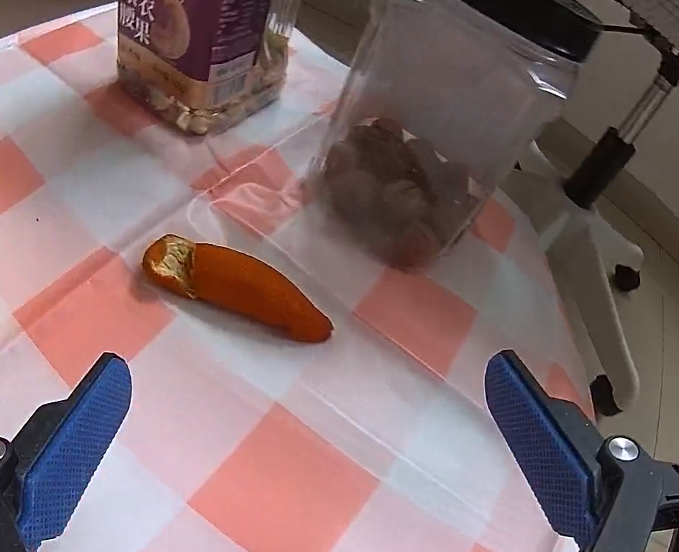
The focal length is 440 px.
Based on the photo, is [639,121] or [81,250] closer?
[81,250]

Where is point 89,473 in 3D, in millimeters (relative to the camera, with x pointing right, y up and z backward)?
(-55, -46, -82)

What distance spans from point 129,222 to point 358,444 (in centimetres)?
15.2

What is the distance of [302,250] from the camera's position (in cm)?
22.9

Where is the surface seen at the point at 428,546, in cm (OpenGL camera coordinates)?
(4.0, -11.7, -16.4)

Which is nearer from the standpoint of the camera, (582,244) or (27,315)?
(27,315)

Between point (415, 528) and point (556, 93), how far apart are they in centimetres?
19.3

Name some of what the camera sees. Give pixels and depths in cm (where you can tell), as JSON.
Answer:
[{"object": "orange peel", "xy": [233, 288], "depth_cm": 18.7}, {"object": "clear jar", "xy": [456, 111]}]

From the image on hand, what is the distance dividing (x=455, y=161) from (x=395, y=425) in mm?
126

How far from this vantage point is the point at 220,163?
0.795ft

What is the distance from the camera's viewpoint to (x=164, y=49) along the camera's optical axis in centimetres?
21.1

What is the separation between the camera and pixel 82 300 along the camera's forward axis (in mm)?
174

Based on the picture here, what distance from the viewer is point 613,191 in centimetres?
95.5

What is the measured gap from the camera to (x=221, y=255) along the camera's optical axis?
7.42 inches

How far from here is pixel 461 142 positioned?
0.193m

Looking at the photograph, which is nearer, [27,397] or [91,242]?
[27,397]

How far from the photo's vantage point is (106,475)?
0.141 metres

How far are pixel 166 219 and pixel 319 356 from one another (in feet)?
0.332
